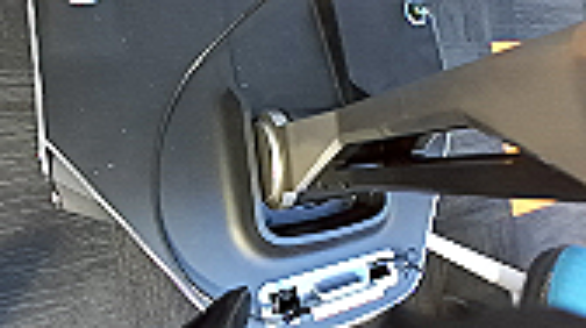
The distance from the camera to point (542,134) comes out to 13.9 cm.
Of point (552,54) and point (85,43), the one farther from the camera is point (85,43).
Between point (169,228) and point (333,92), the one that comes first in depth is point (169,228).
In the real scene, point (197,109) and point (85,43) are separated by 15.0 cm, point to point.
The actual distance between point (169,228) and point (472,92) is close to 35.3 cm.
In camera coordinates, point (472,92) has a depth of 16.3 cm.
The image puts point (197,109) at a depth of 43.0 cm.
